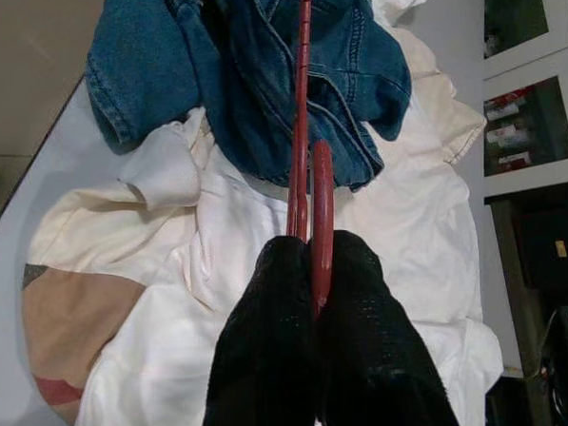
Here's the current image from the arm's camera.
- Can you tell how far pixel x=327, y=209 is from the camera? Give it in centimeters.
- Close to 7.9 cm.
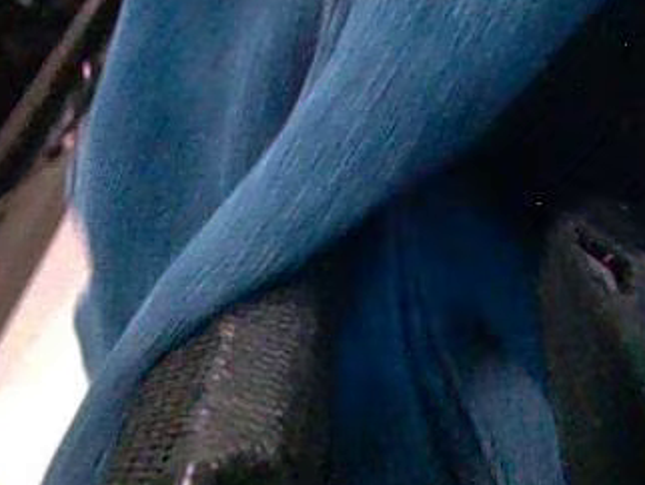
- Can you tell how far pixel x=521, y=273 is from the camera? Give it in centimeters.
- Close to 9.7 cm.
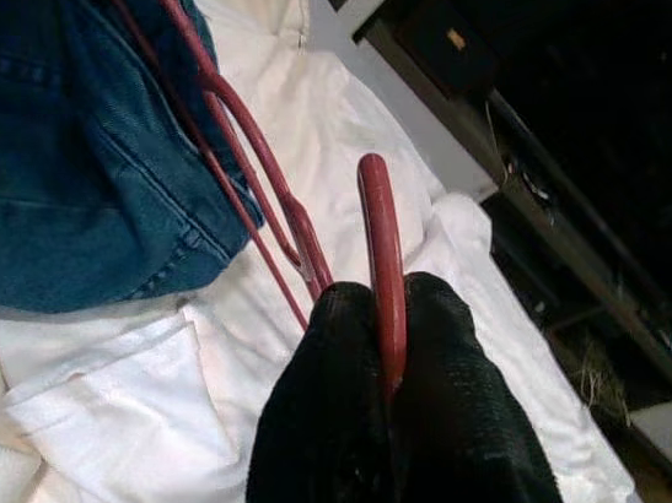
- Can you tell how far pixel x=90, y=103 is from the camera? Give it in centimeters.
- Close to 20.4 cm.
